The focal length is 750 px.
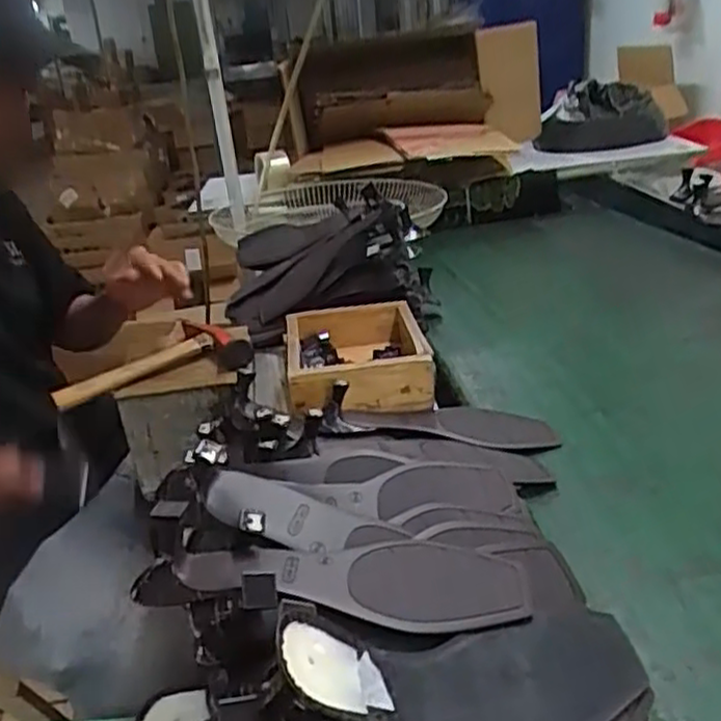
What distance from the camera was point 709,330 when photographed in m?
0.978

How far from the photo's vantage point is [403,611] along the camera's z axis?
0.433 metres

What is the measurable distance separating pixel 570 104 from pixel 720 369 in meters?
1.227

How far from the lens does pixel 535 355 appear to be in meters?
0.913

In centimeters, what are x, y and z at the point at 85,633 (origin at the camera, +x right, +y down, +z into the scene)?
(-28.8, 28.6, 78.6)

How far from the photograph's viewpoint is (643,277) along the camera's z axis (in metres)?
1.138

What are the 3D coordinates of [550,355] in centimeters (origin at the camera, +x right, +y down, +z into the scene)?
(22.9, -0.6, 91.0)

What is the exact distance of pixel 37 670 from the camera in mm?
789

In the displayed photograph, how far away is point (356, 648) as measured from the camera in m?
0.386

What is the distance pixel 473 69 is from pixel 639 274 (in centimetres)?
115.1

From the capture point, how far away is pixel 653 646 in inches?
19.85

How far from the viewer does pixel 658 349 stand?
0.933 m

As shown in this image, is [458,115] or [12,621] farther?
[458,115]

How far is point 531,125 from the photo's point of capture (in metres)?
2.215

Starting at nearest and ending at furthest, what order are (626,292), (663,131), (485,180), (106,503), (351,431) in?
(351,431), (106,503), (626,292), (485,180), (663,131)

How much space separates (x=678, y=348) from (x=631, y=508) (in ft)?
1.164

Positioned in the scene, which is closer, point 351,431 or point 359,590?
point 359,590

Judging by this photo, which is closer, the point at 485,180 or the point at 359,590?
the point at 359,590

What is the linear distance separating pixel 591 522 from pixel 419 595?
0.255 meters

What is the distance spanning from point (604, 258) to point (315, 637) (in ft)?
3.372

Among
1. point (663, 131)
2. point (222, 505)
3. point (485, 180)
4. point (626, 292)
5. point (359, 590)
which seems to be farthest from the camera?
point (663, 131)

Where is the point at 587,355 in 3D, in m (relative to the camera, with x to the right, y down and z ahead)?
(0.275, -0.006, 0.911)

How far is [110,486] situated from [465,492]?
0.586 meters
